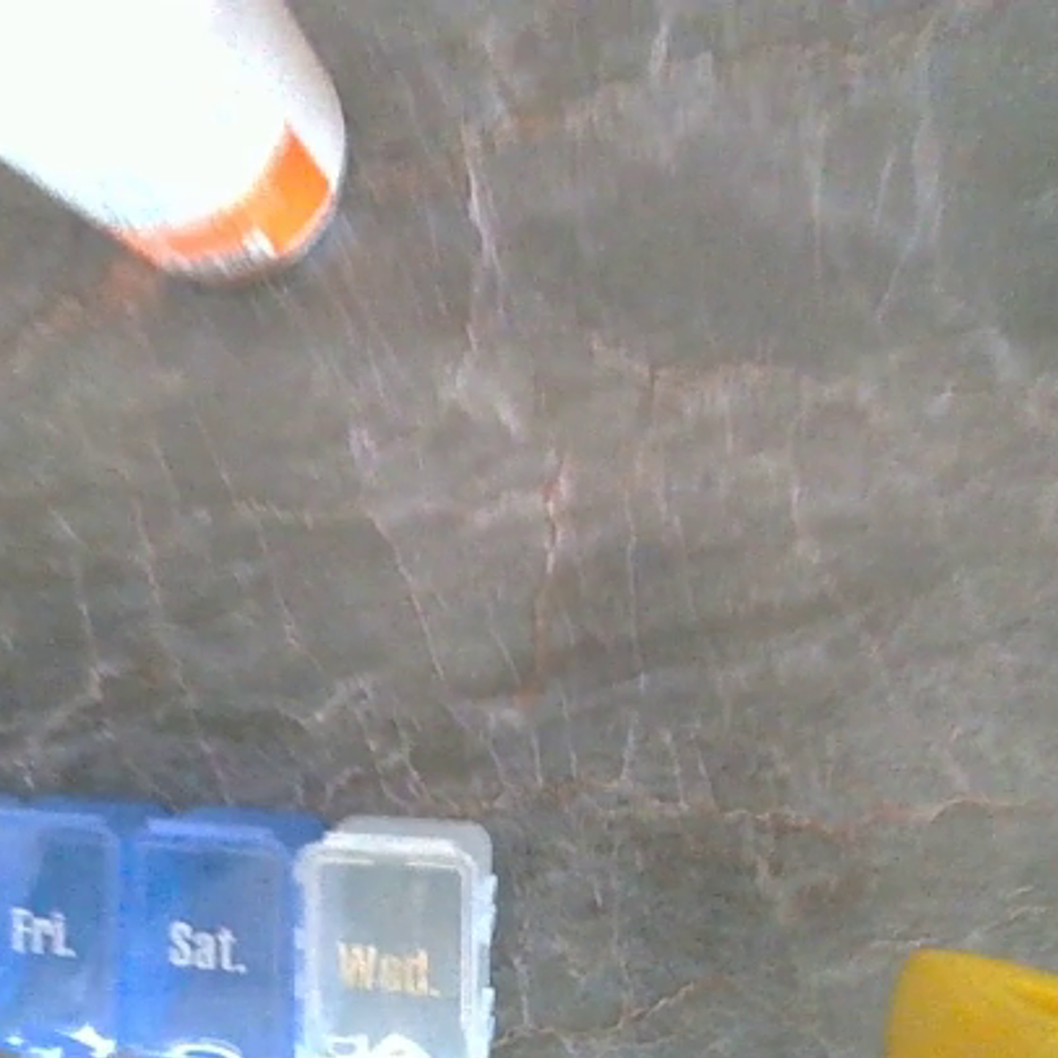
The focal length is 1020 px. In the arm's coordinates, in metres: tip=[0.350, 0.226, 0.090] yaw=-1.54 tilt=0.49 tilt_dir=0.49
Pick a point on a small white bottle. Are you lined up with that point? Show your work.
Small white bottle: pixel (181, 118)
Where the gripper would land: (529, 817)
Offset right in the picture ≈ -0.037 m
Offset up in the picture ≈ 0.097 m
Picture right, in the arm's axes = (cos(yaw), sin(yaw)) = (cos(-1.54), sin(-1.54)) = (0.031, -1.000)
Picture up, in the arm's axes = (-sin(yaw), cos(yaw)) = (1.000, 0.031)
Move = offset right × picture right + offset up × picture up = -0.037 × (0.031, -1.000) + 0.097 × (1.000, 0.031) = (0.096, 0.040) m
Goal = tip + move = (0.350, 0.226) + (0.096, 0.040) = (0.446, 0.266) m
Length of the move = √(0.096² + 0.040²) = 0.104 m
Lined up (within 0.02 m)? 0.104 ≥ 0.02, so no
